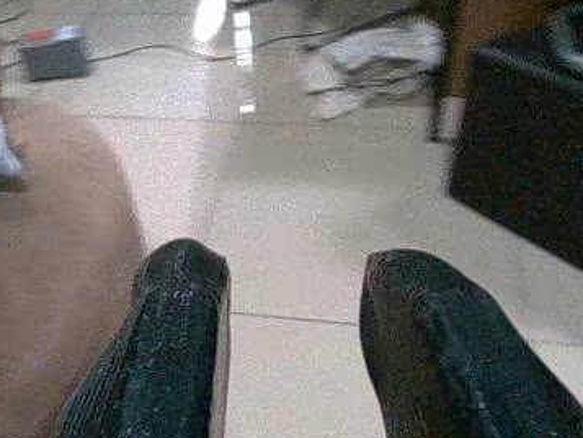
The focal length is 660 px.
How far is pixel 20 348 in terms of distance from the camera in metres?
0.546

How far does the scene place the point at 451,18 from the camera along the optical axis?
1164 mm

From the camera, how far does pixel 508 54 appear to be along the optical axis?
39.02 inches

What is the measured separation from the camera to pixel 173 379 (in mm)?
61

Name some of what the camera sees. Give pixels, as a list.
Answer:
- power strip (56, 53)

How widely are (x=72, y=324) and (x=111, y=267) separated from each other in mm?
81

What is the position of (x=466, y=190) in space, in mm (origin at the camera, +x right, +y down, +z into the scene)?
(299, -49, 1164)

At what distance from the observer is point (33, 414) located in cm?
52.5

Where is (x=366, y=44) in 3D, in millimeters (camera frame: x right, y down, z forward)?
(158, -370, 1423)

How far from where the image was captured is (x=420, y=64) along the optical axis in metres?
1.365

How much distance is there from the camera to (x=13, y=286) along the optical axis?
58.4cm

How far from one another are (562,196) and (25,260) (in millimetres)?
777

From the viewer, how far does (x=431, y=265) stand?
8.8cm

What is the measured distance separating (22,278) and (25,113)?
32.5 centimetres
